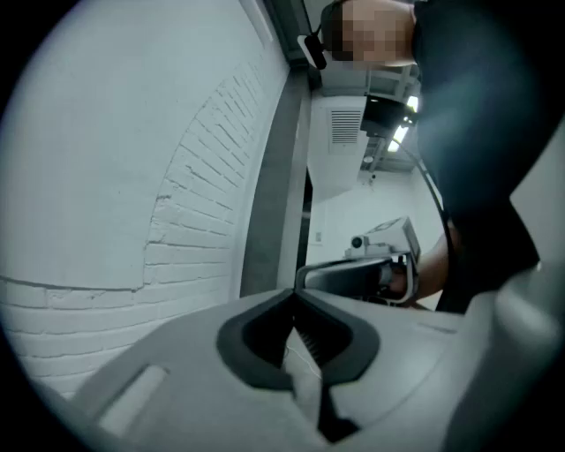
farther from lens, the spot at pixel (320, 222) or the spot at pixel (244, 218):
the spot at pixel (320, 222)
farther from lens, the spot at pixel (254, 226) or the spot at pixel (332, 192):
the spot at pixel (332, 192)
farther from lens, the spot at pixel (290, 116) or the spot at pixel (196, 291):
the spot at pixel (290, 116)
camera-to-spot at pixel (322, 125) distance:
1402 millimeters
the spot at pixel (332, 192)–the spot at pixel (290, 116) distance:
2769 millimeters
